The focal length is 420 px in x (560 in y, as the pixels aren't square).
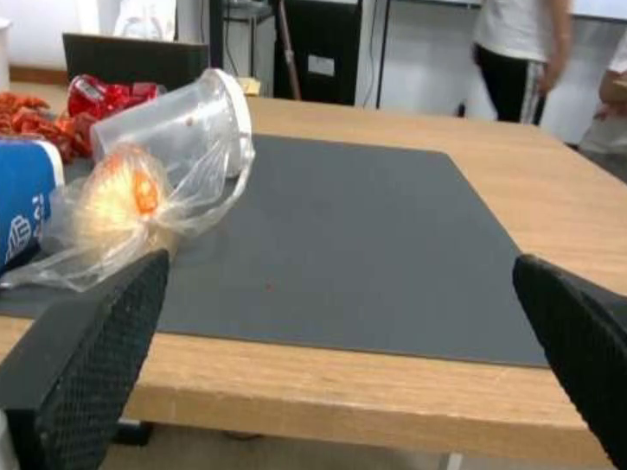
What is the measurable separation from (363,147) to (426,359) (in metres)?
0.381

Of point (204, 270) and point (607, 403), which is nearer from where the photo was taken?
point (607, 403)

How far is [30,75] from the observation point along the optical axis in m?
0.762

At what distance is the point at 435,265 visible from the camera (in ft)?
1.128

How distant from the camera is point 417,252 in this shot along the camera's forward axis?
1.175ft

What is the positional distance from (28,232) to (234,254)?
14.3 cm

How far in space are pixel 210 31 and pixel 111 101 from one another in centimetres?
88.8

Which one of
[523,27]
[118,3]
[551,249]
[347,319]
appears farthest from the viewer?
[523,27]

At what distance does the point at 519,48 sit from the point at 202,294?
189.3 cm

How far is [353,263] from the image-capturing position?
13.31 inches

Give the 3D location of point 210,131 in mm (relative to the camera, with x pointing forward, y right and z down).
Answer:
(411, -101, -75)

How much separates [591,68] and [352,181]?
3.032 m

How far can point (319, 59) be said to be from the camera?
2.687 m

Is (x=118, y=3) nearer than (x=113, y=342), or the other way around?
(x=113, y=342)

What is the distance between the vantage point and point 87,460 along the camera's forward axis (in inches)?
3.03

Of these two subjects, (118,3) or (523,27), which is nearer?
(118,3)

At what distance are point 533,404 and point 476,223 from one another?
0.671 ft

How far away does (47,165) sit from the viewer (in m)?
0.309

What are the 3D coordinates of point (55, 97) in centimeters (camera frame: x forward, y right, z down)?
(71.7, -44.8, -17.9)

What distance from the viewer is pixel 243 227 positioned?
14.75 inches

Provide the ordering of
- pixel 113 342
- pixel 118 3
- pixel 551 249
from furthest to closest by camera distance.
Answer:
pixel 118 3 → pixel 551 249 → pixel 113 342

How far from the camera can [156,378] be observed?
0.226m

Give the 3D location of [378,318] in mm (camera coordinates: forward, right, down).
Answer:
(283, 43, 42)
